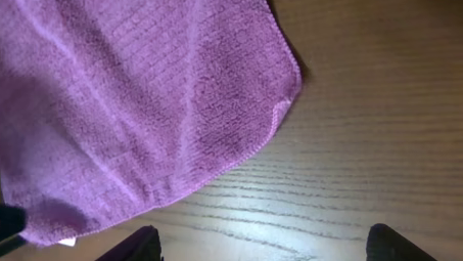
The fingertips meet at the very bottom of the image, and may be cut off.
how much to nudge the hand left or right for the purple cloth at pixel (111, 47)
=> It comes to 11.0cm to the left.
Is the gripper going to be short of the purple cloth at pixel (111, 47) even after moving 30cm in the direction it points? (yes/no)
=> no
